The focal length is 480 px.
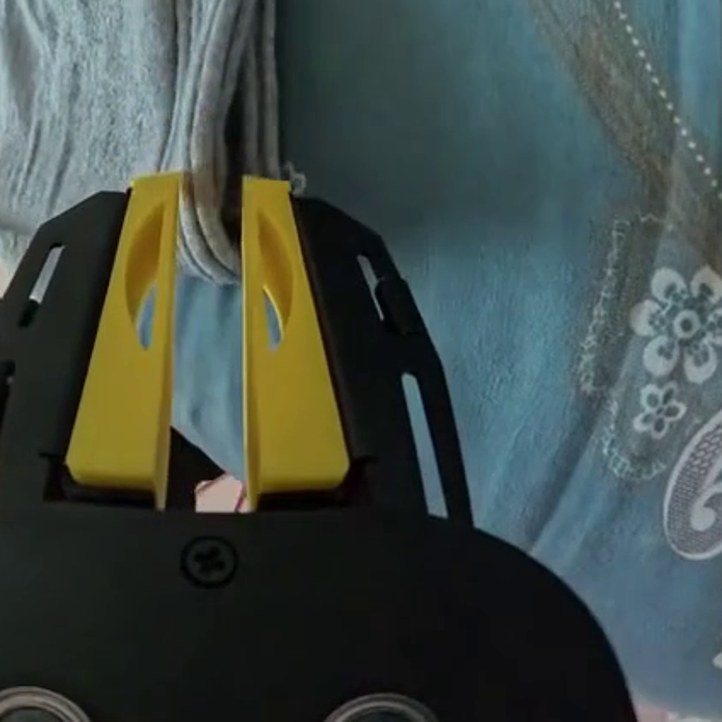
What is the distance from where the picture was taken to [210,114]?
0.168 metres

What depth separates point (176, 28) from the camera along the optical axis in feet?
0.609

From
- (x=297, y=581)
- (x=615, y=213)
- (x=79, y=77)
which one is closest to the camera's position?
(x=297, y=581)

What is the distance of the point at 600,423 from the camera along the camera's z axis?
0.543 feet

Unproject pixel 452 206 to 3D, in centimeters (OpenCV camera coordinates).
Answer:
(3.5, -5.4, 17.2)

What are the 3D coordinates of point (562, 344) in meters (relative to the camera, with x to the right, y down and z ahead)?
(0.070, -0.002, 0.165)

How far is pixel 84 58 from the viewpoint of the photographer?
23.1cm

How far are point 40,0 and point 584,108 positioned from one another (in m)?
0.389

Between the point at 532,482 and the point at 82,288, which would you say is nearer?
the point at 82,288

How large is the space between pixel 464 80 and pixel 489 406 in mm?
118

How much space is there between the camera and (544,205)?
157 mm

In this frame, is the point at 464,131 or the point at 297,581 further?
the point at 464,131

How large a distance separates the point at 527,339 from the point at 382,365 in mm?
104

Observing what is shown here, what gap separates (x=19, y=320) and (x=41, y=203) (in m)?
0.301

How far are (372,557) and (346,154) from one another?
16.6 cm

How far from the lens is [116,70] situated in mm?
218

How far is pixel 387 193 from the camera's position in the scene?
0.182m

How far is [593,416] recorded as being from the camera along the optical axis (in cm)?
16.6

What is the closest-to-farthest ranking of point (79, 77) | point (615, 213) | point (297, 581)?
point (297, 581) < point (615, 213) < point (79, 77)

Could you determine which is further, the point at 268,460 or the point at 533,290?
the point at 533,290

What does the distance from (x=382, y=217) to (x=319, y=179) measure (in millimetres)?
34

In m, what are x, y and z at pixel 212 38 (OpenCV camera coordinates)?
(-0.060, -0.138, 0.166)

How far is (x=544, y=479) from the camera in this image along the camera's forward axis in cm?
17.7
